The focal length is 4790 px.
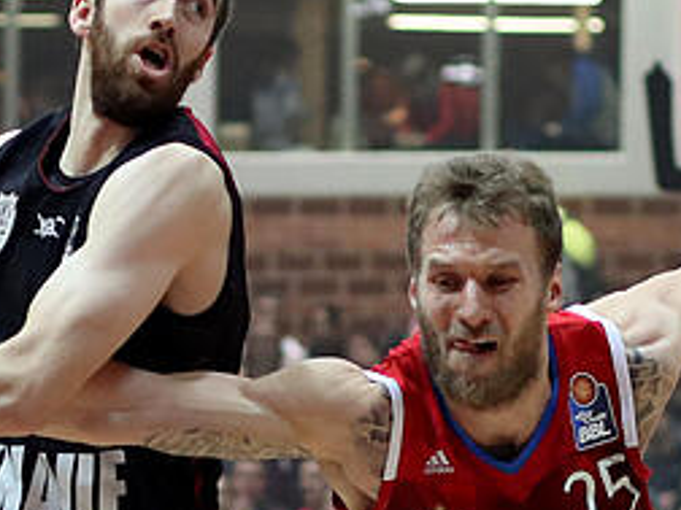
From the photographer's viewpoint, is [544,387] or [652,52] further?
[652,52]

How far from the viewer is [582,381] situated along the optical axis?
330 inches

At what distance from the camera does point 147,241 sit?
7.69 meters

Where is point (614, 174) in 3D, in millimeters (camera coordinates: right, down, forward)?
(1506, -445, 26355)

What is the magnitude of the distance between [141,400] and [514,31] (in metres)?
19.0

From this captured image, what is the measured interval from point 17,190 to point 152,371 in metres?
0.49

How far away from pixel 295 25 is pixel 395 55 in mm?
624

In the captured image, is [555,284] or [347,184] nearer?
[555,284]

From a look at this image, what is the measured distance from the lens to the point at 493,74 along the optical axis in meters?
26.5

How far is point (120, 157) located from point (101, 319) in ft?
1.78

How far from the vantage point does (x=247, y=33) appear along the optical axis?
27.2 metres

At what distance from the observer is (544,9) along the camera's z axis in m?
26.7

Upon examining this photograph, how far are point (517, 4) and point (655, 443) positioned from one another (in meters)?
6.40

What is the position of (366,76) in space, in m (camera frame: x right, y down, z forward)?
(0.14, -1.01, 27.05)

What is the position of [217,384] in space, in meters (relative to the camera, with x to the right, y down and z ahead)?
(-0.20, 0.21, 7.88)

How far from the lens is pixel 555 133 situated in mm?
26475

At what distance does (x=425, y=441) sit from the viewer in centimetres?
825

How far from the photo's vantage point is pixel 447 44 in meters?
26.9

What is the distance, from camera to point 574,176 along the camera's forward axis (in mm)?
26428

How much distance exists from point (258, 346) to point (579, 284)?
2.06 m

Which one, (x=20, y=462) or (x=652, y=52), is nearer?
(x=20, y=462)
